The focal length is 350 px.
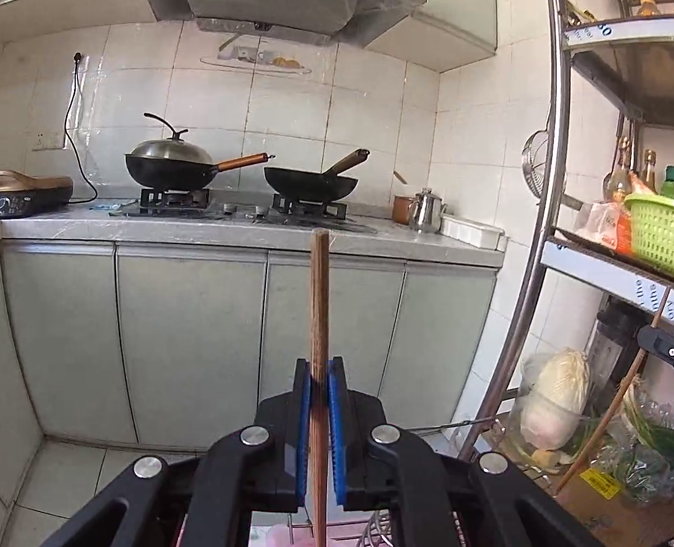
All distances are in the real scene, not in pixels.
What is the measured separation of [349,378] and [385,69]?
1281 millimetres

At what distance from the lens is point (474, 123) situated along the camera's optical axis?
3.987ft

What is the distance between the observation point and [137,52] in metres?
0.99

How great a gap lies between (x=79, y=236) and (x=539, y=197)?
1004 millimetres

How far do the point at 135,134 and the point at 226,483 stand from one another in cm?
141.6

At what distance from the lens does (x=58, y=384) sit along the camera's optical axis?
0.74 meters

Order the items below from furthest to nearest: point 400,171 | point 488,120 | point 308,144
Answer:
point 400,171, point 308,144, point 488,120

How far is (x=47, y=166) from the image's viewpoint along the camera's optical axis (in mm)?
981

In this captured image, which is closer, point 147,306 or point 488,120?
point 147,306

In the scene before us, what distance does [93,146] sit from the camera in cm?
104.7

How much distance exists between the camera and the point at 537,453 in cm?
48.0

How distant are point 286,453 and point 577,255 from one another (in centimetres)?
53.5

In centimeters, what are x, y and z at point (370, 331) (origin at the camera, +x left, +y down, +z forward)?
(-9.8, 17.0, 100.6)

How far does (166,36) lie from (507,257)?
1537 millimetres

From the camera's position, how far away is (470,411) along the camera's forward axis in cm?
117.6

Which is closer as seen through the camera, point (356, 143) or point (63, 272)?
point (63, 272)

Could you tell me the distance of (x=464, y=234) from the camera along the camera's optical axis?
1136mm

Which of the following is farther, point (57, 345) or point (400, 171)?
point (400, 171)

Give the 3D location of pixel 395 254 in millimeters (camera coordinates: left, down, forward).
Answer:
(-162, -53, 947)

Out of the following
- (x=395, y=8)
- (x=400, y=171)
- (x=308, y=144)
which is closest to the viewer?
(x=395, y=8)

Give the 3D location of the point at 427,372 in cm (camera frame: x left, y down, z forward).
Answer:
(-31.6, 34.0, 113.4)

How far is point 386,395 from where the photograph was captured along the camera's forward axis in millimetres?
1110

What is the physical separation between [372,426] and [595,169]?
3.244ft
